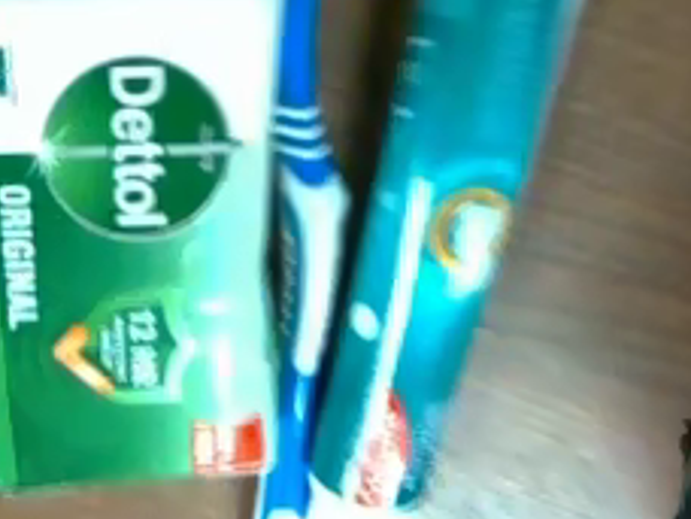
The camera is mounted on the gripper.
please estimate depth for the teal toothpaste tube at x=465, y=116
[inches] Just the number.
6.3
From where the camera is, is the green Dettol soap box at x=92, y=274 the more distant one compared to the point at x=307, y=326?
No.
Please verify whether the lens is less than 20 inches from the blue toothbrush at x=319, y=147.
Yes.
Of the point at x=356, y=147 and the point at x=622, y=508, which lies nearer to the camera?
point at x=356, y=147
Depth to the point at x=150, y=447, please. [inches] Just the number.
6.6
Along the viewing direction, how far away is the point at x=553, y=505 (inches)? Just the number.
8.5
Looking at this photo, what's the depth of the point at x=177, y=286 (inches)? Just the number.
6.1
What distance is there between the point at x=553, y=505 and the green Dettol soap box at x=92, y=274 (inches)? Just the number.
4.5
